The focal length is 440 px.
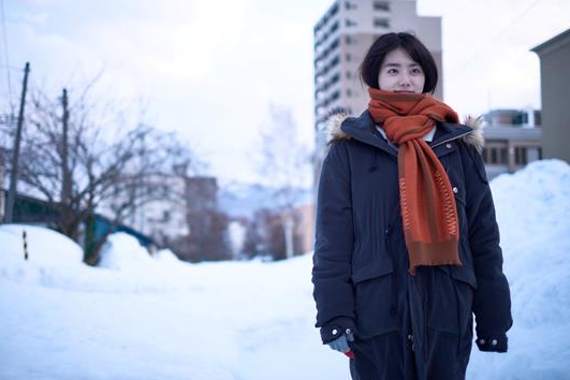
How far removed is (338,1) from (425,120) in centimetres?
4872

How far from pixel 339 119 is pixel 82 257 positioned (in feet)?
41.6

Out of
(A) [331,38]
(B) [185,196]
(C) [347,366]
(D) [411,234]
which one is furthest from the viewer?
(A) [331,38]

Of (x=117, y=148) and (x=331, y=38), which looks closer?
(x=117, y=148)

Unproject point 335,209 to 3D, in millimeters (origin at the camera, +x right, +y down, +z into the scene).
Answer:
(223, 87, 1937)

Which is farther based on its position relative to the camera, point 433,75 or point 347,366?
point 347,366

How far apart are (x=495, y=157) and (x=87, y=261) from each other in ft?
70.3

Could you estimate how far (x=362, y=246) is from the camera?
1899 mm

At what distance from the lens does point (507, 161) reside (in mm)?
24205

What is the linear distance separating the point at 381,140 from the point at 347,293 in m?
0.71

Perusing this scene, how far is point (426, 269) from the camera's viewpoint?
1.89 meters

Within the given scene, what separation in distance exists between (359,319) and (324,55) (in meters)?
52.1

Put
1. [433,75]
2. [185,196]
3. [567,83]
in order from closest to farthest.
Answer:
[433,75] < [567,83] < [185,196]

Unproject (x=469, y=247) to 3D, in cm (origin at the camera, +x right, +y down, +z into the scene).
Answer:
(85, 26, 202)

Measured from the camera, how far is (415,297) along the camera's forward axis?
1817mm

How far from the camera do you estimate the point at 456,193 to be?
1.98 metres

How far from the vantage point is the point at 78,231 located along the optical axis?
1684cm

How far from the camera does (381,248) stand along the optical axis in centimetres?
186

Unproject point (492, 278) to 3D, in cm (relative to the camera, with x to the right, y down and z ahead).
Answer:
(93, 40, 197)

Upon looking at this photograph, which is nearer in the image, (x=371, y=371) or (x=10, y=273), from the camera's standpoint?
(x=371, y=371)

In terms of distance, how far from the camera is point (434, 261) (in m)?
1.81

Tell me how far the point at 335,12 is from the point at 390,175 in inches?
1976

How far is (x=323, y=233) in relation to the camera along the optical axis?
1918mm
